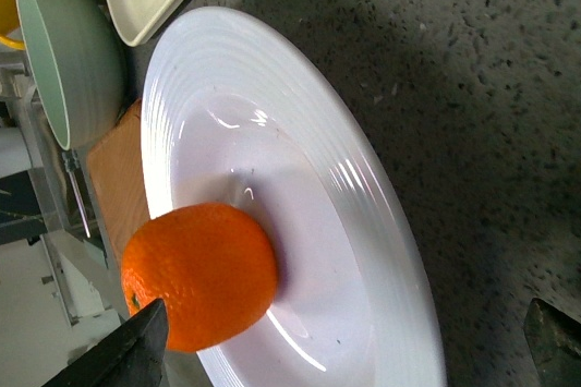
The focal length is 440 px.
Operator: If you stood in front of the camera looking at it, would the orange at pixel (x=203, y=256) be on your right?
Robot: yes
Operator: Tapping the orange at pixel (x=203, y=256) on its left edge sends it which way, away from the centre or toward the centre of the image?
Robot: toward the centre
